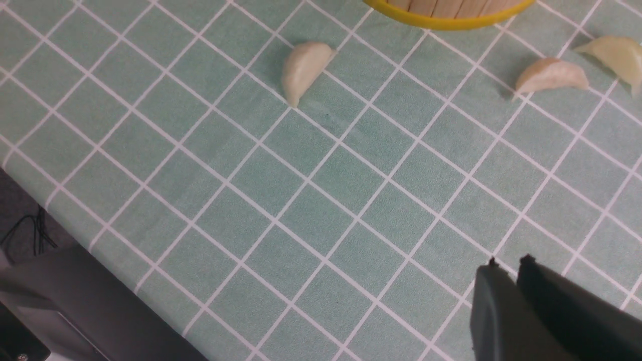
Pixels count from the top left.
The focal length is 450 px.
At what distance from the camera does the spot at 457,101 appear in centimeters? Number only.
36.8

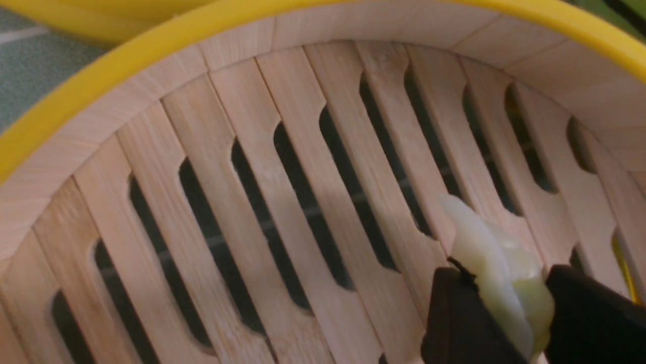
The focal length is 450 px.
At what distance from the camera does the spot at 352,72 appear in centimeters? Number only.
13.4

